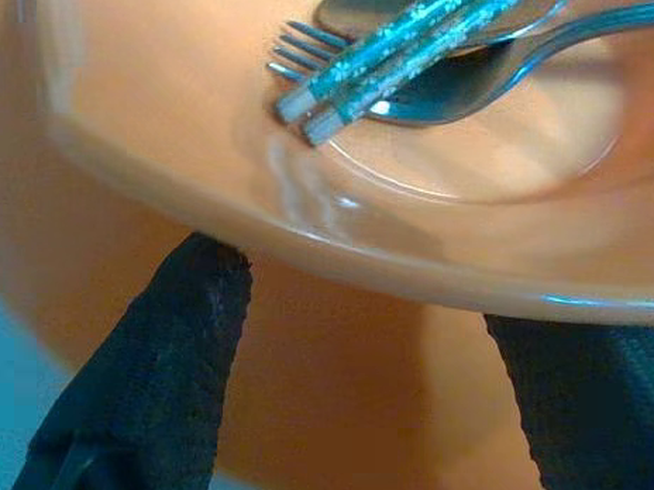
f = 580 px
Give me the depth of the spot at pixel 554,193. 12.2 cm
Give me the depth of the spot at pixel 226,258. 8.3 cm
Give me the depth of the spot at pixel 446,486. 8.9 cm
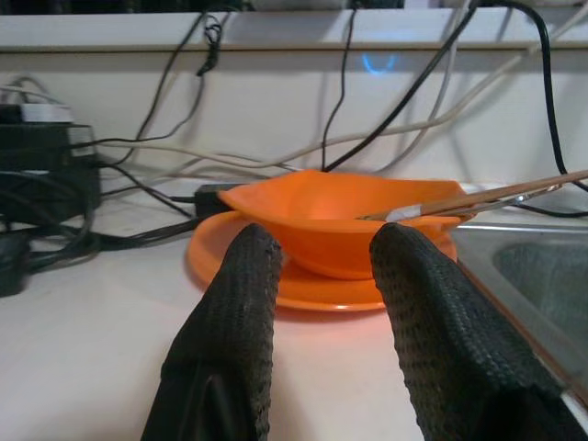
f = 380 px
Give me the depth of the spot at pixel 136,406. 16.4 cm
Give me the depth of the spot at pixel 138,217. 43.0 cm
Give me the depth of the spot at pixel 407,37. 41.3 cm
